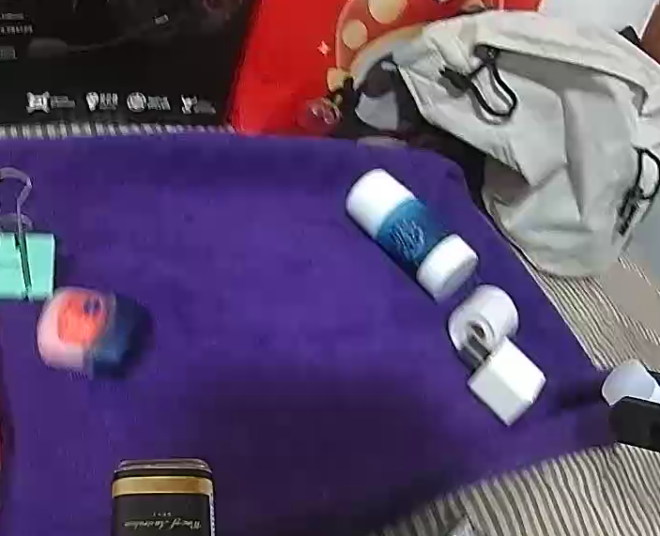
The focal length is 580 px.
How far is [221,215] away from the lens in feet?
1.013

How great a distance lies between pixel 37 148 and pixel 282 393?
6.55 inches

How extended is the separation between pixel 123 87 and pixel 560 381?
309 millimetres

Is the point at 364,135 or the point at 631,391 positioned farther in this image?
the point at 364,135

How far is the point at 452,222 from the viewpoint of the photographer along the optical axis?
14.67 inches

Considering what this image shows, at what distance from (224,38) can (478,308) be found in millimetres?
223

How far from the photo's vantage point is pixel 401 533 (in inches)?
8.41

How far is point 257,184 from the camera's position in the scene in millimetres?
328

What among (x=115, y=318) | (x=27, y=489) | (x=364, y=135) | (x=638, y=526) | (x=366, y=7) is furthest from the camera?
(x=364, y=135)

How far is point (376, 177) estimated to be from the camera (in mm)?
337

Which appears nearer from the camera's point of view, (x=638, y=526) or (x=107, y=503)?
(x=107, y=503)

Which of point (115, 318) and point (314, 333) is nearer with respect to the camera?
point (115, 318)

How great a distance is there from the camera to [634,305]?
0.480 metres

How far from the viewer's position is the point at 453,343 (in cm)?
30.5

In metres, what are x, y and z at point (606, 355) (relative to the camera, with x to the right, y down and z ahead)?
(0.208, 0.049, 0.391)

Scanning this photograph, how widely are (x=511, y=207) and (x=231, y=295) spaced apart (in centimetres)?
24.6

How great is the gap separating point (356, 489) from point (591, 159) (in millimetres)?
282

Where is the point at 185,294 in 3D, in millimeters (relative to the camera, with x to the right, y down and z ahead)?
(-65, 12, 255)

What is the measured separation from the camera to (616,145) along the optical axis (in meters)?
0.356

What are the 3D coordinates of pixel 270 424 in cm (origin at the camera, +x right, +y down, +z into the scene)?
(-2.3, 6.2, 22.1)

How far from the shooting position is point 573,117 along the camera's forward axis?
36.3 cm

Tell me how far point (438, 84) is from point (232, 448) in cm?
27.1

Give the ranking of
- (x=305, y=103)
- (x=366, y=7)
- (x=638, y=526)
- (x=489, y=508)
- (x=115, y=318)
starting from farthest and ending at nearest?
(x=305, y=103) > (x=366, y=7) > (x=638, y=526) > (x=489, y=508) > (x=115, y=318)
